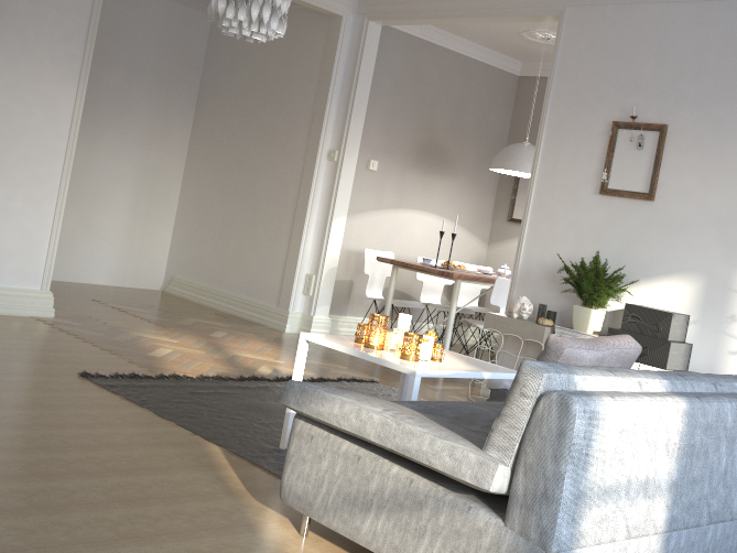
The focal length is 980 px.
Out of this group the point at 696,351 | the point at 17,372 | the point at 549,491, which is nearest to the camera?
the point at 549,491

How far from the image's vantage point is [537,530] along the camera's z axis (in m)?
2.42

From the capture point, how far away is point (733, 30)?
5.47m

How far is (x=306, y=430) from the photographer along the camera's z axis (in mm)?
3102

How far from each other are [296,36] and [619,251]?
376cm

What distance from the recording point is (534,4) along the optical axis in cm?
658

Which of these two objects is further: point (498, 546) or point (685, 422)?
point (685, 422)

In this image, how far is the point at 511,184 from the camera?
936 centimetres

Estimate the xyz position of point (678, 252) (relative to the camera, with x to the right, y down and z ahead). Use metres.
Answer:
(1.82, -0.14, 5.62)

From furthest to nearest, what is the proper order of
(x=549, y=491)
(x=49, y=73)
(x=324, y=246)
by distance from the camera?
(x=324, y=246), (x=49, y=73), (x=549, y=491)

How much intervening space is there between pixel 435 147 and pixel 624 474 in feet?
21.3

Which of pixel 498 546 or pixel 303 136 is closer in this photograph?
pixel 498 546

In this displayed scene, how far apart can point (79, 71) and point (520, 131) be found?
4.37 metres

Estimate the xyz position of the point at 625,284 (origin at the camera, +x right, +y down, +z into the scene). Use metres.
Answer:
(1.57, 0.05, 5.87)

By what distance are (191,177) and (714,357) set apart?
5525 millimetres

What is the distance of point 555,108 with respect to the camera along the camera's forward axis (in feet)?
20.9

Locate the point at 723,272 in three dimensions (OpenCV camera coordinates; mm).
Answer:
(2005, -20, 5398)

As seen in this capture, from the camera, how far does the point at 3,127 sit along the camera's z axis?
631cm

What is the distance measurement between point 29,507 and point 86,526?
210 mm

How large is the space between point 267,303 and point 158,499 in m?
5.01

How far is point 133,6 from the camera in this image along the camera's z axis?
8.83 m

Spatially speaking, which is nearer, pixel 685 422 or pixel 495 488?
pixel 495 488

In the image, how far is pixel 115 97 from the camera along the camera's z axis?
887 cm
